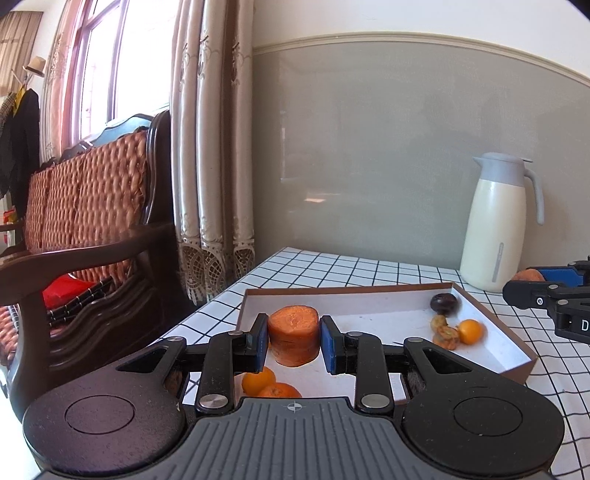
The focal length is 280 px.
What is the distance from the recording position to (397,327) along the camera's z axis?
364 mm

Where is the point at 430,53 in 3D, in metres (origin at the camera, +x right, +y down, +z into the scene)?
(0.323, -0.478, 0.465)

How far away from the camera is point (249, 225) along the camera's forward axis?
697mm

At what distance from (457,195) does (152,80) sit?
49.85 inches

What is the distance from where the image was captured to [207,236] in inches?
25.26

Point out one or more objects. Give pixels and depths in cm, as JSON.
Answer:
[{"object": "shallow brown-rimmed white cardboard tray", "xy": [490, 347], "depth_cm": 29.1}, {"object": "cut orange carrot chunk", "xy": [294, 334], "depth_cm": 13.2}]

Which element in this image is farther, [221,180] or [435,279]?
[221,180]

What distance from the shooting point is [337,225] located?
26.76 inches

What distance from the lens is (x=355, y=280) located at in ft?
1.725

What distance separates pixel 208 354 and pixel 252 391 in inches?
6.79

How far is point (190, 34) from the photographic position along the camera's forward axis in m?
0.501

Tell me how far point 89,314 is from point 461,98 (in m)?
1.030

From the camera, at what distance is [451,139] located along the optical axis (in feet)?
1.696

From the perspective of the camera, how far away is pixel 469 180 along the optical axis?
52.7 centimetres

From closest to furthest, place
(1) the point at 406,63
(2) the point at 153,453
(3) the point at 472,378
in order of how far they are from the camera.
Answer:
(2) the point at 153,453 < (3) the point at 472,378 < (1) the point at 406,63

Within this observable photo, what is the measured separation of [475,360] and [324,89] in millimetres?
647

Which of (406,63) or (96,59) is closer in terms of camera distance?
(406,63)

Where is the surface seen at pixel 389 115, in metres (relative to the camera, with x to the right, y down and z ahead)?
(0.219, -0.325, 0.557)
